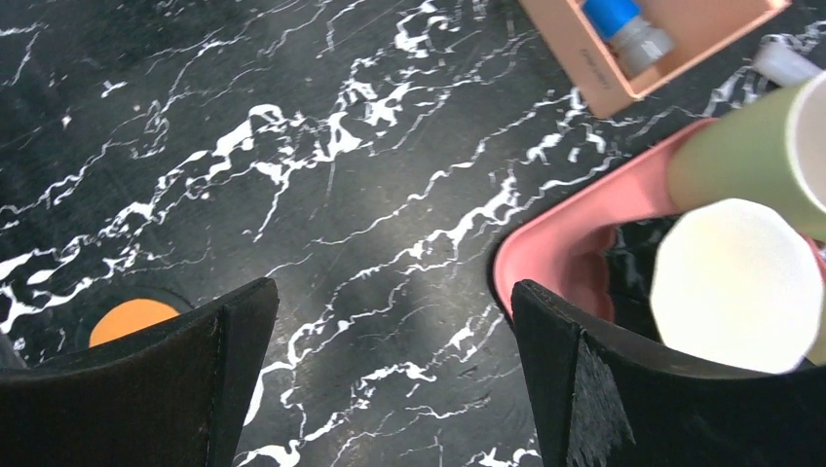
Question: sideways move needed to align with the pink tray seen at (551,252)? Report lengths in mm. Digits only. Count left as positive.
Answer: -105

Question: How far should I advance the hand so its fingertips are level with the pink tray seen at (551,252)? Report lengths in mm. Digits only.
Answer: 96

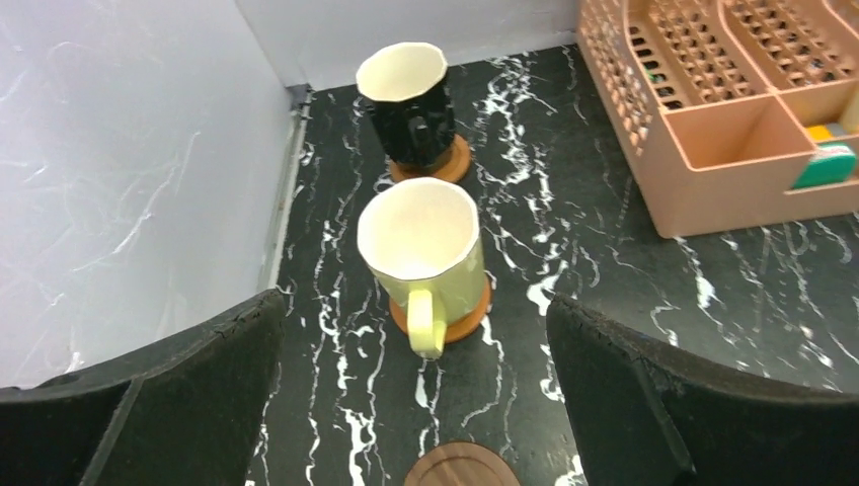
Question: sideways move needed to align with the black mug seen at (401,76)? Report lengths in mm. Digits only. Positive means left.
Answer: 16

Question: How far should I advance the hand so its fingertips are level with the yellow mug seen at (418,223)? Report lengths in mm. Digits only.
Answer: 125

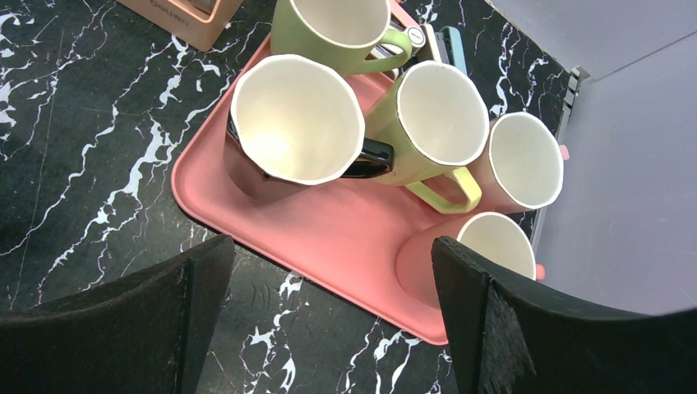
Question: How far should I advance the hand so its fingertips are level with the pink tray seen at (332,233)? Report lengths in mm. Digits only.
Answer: 106

